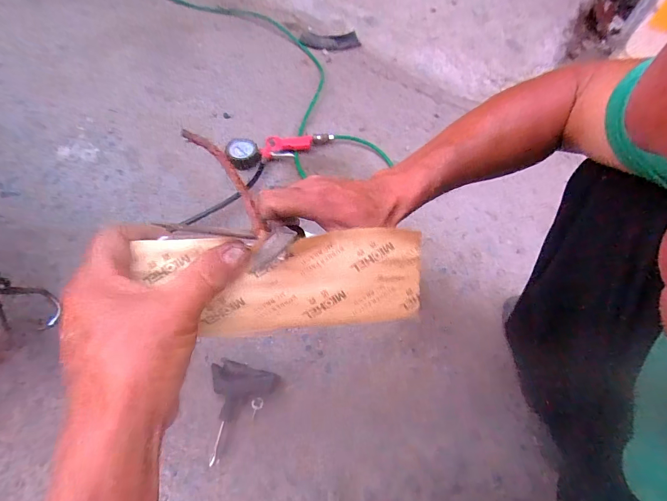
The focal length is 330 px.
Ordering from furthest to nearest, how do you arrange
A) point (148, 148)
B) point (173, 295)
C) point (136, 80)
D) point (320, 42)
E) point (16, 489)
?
1. point (320, 42)
2. point (136, 80)
3. point (148, 148)
4. point (16, 489)
5. point (173, 295)

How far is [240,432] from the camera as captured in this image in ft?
1.711

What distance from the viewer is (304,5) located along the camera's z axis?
96.9 centimetres

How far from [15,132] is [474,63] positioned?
1.169m

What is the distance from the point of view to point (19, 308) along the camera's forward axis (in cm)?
58.0

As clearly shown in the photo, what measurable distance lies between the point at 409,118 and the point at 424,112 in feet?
0.178

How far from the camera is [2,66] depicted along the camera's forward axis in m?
0.868

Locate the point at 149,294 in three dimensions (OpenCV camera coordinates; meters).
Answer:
(-0.106, 0.025, 0.192)

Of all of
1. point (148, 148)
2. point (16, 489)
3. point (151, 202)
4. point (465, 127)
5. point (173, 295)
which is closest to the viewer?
point (173, 295)

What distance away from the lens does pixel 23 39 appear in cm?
91.5

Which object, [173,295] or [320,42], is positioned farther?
[320,42]

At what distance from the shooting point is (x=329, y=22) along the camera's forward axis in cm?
98.3

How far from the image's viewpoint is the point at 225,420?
20.44 inches

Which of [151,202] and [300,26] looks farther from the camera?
[300,26]

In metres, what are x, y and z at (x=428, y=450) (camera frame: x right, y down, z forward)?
(0.157, 0.330, 0.550)

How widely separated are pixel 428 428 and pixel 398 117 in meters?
0.699

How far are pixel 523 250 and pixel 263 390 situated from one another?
1.939ft

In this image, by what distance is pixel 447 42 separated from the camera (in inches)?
36.51

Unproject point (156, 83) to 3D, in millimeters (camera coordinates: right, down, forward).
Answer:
(-467, -442, 883)

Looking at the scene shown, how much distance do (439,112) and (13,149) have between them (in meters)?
1.017

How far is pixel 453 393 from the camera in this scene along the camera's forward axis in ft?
1.955

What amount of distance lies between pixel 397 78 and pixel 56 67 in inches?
35.71

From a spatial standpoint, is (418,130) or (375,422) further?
(418,130)
